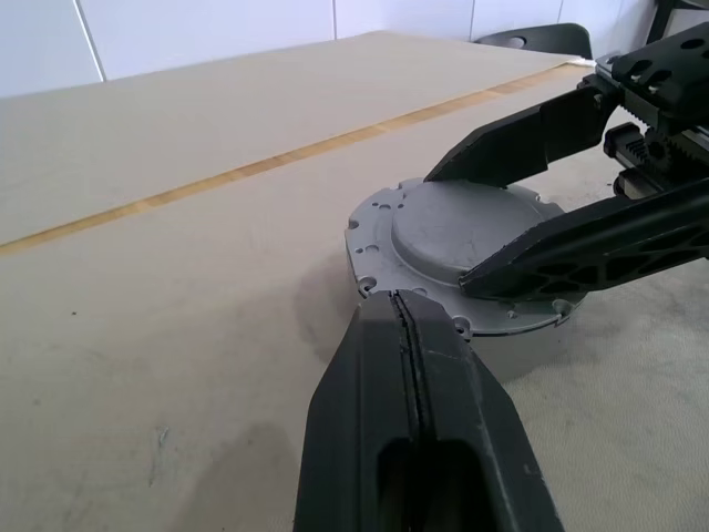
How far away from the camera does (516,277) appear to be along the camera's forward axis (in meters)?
0.13

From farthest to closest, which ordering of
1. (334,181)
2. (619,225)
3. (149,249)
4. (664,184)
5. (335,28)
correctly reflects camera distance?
(335,28)
(334,181)
(149,249)
(664,184)
(619,225)

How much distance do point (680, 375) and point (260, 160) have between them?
0.27 metres

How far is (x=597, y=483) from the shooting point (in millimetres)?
118

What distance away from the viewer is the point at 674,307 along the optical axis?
0.17 m

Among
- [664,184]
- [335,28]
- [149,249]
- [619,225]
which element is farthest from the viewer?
[335,28]

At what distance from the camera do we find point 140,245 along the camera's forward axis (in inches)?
8.92

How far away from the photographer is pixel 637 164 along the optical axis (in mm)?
156

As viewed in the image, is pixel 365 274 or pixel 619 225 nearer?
pixel 619 225

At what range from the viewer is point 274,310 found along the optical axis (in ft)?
0.60

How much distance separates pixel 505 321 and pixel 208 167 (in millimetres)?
237

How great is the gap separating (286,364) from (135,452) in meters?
0.06

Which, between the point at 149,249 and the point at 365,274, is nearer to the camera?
the point at 365,274

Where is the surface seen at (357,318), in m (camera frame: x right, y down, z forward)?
(0.001, 0.009, 0.078)

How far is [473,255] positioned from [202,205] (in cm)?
17.5

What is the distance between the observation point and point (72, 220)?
0.819ft

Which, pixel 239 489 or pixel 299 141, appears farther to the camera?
pixel 299 141

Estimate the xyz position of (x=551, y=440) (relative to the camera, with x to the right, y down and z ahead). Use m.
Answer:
(0.060, 0.052, 0.128)

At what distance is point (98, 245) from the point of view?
0.748 ft

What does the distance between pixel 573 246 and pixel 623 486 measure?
68 millimetres

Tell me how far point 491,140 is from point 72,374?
18.4cm

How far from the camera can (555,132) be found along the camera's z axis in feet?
0.54

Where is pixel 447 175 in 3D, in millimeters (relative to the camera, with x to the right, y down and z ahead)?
(40, -39, 183)
